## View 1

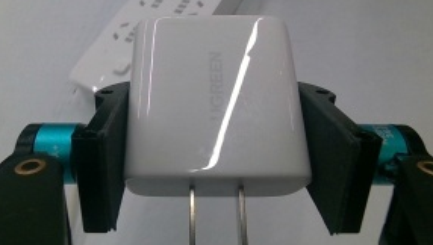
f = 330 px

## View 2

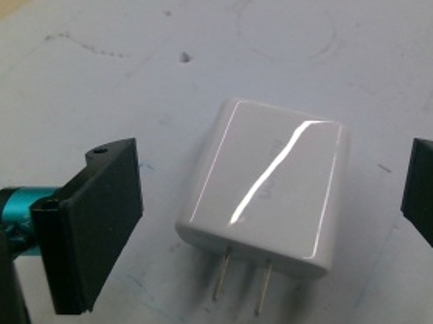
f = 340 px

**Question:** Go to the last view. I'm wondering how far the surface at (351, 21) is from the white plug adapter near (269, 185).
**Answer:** approx 11.8 cm

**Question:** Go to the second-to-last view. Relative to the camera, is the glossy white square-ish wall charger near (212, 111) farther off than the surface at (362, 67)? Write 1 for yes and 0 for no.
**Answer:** 0

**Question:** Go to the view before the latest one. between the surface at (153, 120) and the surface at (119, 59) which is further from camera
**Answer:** The surface at (119, 59) is further away.

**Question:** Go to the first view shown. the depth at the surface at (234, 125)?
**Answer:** Somewhere near 8.7 cm.

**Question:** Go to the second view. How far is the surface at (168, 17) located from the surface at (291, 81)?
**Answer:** Around 7.3 cm.

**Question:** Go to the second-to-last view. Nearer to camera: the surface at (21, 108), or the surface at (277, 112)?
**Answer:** Pretty sure it's the surface at (277, 112).

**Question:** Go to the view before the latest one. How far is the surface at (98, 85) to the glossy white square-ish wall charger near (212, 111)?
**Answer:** That's roughly 18.6 cm.

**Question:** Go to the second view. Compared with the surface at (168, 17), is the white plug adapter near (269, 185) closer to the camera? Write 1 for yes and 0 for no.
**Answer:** 1

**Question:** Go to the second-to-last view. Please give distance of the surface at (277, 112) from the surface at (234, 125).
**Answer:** About 1.3 cm apart.

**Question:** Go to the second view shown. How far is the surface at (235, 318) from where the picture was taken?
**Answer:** Its depth is about 11.0 cm.

